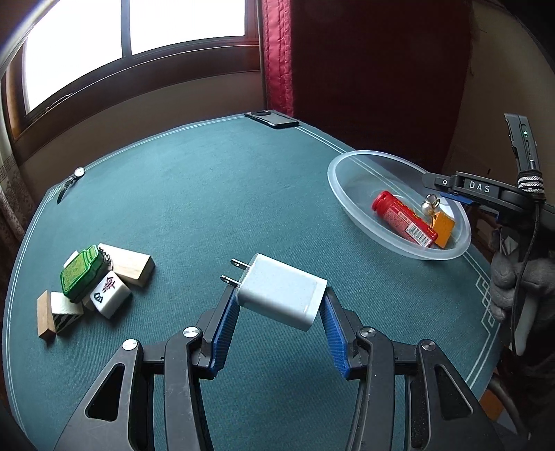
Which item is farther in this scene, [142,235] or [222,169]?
[222,169]

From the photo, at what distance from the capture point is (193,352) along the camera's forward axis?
0.068m

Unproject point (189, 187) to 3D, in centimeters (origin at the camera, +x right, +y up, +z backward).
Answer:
(-12.9, 7.1, -29.1)

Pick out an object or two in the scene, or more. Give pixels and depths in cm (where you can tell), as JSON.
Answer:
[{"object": "bench", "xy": [208, 194], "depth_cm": 27.8}, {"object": "charger", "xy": [283, 291], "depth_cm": 10.8}, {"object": "clear bowl", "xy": [343, 187]}, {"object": "phone", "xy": [272, 119], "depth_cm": 49.8}, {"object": "wristwatch", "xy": [71, 180]}]

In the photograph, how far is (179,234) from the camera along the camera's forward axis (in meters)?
0.228

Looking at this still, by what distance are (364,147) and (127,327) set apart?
2.938 feet

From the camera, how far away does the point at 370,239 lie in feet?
0.766

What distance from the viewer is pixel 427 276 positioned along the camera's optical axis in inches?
7.78

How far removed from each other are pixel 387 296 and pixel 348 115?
0.659 metres

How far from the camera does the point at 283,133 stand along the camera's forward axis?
445 millimetres

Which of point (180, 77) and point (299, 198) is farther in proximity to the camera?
point (180, 77)

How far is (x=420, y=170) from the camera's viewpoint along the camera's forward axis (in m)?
0.305

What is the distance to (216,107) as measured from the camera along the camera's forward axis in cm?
63.2

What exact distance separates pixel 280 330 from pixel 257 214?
140 mm

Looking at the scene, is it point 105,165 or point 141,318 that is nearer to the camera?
point 141,318

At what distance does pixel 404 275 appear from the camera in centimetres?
19.9

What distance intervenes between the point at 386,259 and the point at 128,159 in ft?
1.735

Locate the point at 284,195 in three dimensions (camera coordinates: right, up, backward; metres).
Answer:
(0.009, 0.053, -0.281)
